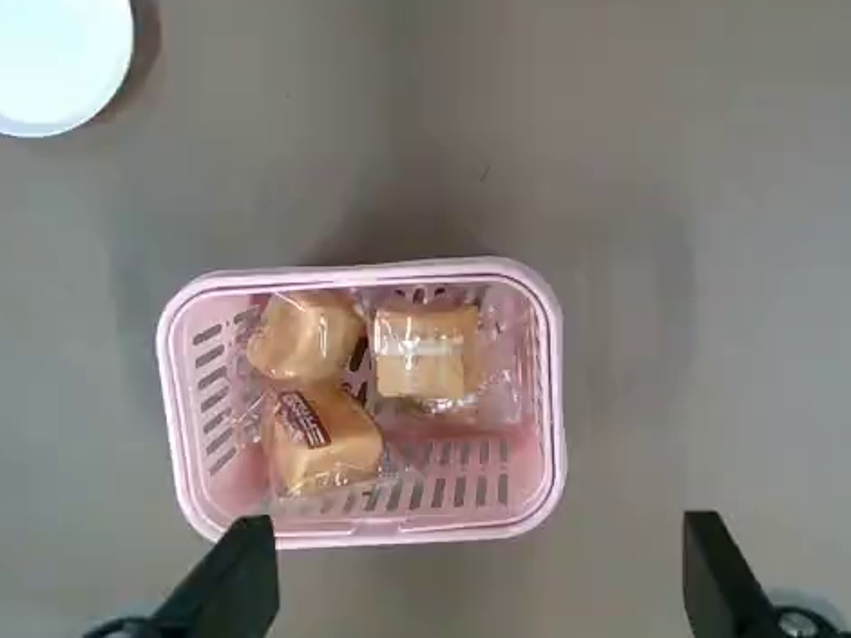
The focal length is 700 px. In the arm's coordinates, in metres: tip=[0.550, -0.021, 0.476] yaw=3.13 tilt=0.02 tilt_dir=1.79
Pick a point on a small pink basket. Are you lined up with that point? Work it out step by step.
Small pink basket: at (487, 484)
Where the gripper would land: (510, 284)
Gap right in the picture ≈ -0.020 m
Gap up in the picture ≈ -0.172 m
Picture right, in the arm's axes = (cos(yaw), sin(yaw)) = (cos(3.13), sin(3.13)) = (-1.000, 0.012)
Picture up, in the arm's axes = (-sin(yaw), cos(yaw)) = (-0.012, -1.000)
Move = gap right × picture right + gap up × picture up = -0.020 × (-1.000, 0.012) + (-0.172) × (-0.012, -1.000) = (0.022, 0.172) m
New position = tip + move = (0.550, -0.021) + (0.022, 0.172) = (0.572, 0.151) m
Length of the move = √(0.022² + 0.172²) = 0.173 m
Lined up (within 0.02 m)? 0.173 ≥ 0.02, so no
